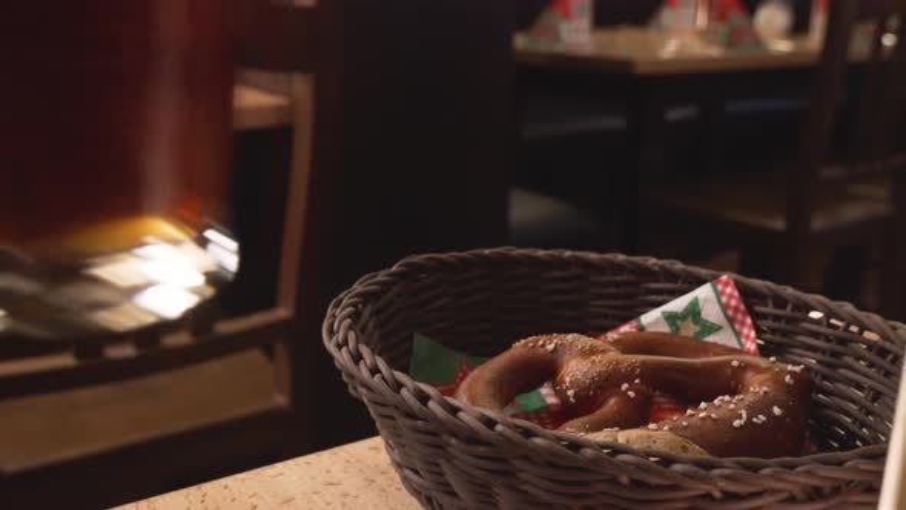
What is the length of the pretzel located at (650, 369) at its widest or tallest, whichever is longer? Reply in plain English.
I make the pretzel located at (650, 369) about 145 mm.
